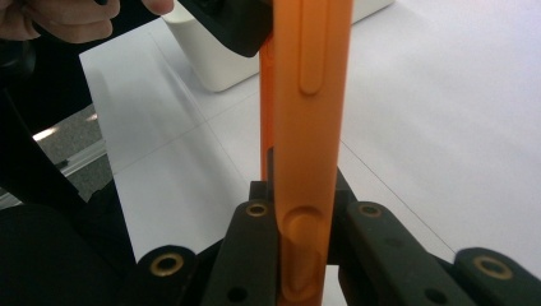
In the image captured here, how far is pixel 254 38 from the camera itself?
10.6 centimetres

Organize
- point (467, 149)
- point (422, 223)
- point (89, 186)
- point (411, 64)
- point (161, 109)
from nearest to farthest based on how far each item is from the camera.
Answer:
point (422, 223) → point (467, 149) → point (411, 64) → point (161, 109) → point (89, 186)

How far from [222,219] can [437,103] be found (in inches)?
8.55

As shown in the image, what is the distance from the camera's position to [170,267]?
0.057 meters

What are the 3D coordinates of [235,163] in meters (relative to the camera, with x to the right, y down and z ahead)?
(-0.031, 0.009, 0.257)

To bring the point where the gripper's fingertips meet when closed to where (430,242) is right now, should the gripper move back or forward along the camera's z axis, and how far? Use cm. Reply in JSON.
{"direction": "forward", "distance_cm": 7.7}

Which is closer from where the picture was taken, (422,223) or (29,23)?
(29,23)

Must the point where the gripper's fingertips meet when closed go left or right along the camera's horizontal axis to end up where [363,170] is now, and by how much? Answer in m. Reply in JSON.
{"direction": "right", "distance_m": 0.069}

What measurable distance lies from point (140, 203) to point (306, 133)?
23.7cm

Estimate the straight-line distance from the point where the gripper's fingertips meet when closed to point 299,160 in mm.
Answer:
52

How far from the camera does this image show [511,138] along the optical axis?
8.64 inches

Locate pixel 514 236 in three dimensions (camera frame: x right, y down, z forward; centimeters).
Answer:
(16.3, 5.5, 18.2)

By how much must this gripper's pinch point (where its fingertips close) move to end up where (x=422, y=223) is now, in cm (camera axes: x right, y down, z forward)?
(10.1, 4.2, 8.5)

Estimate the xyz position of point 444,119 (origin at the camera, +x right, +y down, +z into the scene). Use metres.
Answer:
(0.153, -0.030, 0.241)

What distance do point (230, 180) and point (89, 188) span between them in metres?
1.133

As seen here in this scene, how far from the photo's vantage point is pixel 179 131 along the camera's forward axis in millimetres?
293

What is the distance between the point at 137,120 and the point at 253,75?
0.464ft

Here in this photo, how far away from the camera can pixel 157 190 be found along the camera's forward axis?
0.845ft

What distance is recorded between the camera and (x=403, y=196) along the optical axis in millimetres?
211

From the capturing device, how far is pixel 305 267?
0.233 feet

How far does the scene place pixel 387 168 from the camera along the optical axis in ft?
0.741

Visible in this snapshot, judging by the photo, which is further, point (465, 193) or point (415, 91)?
point (415, 91)

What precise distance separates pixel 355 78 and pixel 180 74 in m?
0.209

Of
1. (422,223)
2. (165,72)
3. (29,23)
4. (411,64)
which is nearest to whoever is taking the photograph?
(29,23)

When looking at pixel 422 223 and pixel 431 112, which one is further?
pixel 431 112

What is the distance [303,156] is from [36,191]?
494 mm

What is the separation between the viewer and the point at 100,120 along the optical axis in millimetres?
325
